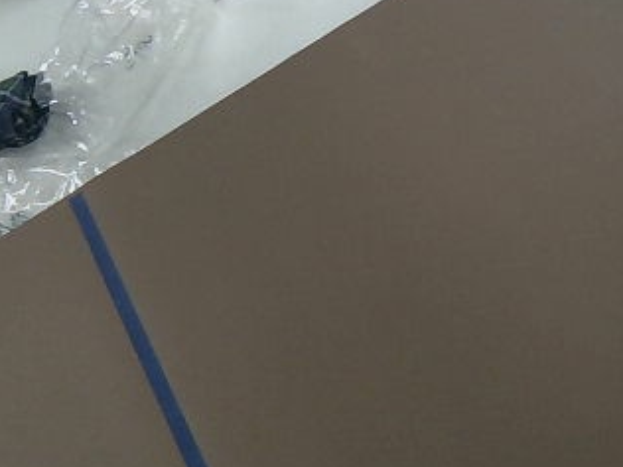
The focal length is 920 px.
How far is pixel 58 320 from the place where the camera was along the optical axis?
0.60 metres

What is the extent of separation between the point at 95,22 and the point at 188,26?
0.08 m

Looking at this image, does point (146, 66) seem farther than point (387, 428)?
Yes

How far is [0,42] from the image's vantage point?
0.87 metres

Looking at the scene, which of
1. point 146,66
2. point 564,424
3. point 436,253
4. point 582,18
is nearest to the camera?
point 564,424

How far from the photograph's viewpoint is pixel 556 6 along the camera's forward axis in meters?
0.59

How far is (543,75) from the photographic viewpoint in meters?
0.57

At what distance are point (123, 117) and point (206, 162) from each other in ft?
0.62

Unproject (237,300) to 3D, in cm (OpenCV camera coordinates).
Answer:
(-4.3, 4.0, 57.0)

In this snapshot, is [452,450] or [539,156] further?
[539,156]

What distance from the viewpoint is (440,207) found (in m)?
0.55

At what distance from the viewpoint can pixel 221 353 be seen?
55.8 centimetres

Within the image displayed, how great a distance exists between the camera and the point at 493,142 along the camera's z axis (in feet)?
1.84

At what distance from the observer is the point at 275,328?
0.55m

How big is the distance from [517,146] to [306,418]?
0.20 m

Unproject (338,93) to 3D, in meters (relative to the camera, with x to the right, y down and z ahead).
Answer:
(0.017, -0.093, 0.610)

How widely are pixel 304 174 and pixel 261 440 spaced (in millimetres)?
166

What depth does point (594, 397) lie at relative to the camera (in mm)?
481

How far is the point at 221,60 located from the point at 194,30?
0.04m

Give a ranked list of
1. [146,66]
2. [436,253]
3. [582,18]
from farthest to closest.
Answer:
[146,66], [582,18], [436,253]

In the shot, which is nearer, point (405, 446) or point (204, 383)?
point (405, 446)

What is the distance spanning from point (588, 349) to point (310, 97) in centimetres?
24.9

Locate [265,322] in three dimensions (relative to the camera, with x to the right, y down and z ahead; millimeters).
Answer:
(-26, 52, 558)
